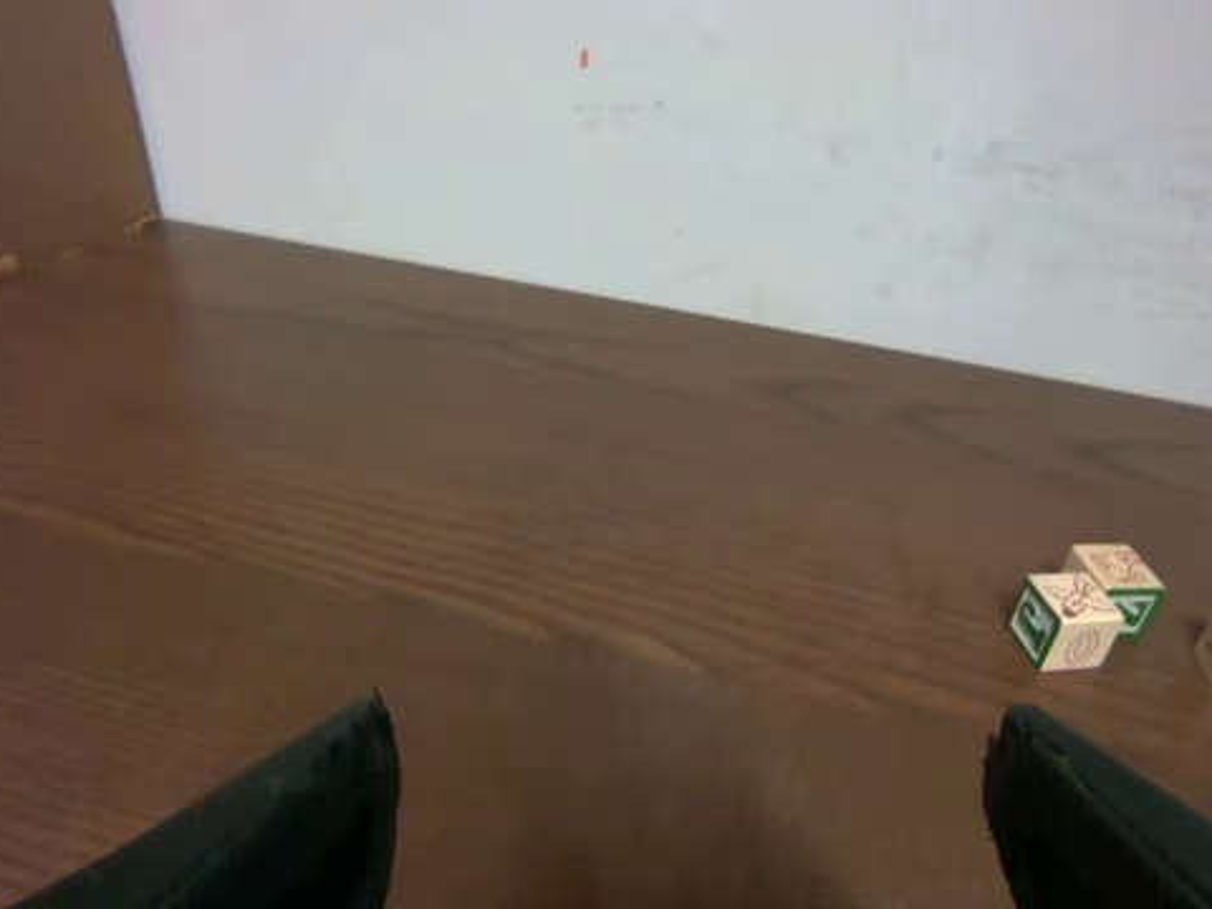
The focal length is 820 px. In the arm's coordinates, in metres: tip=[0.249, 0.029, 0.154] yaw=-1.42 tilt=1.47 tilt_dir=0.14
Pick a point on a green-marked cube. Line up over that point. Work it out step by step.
Green-marked cube: pixel (1107, 559)
Spot straight below the gripper: below the picture
Gap right in the picture ≈ 0.204 m
Gap up in the picture ≈ 0.222 m
Picture right, in the arm's axes = (cos(yaw), sin(yaw)) = (cos(-1.42), sin(-1.42)) = (0.150, -0.989)
Picture up, in the arm's axes = (-sin(yaw), cos(yaw)) = (0.989, 0.150)
Move = gap right * picture right + gap up * picture up = 0.204 * (0.150, -0.989) + 0.222 * (0.989, 0.150) = (0.250, -0.168) m
Goal = tip + move = (0.249, 0.029) + (0.250, -0.168) = (0.499, -0.139) m
Length of the move = sqrt(0.250^2 + (-0.168)^2) = 0.301 m
Lined up already (within 0.02 m)? 0.301 >= 0.02, so no
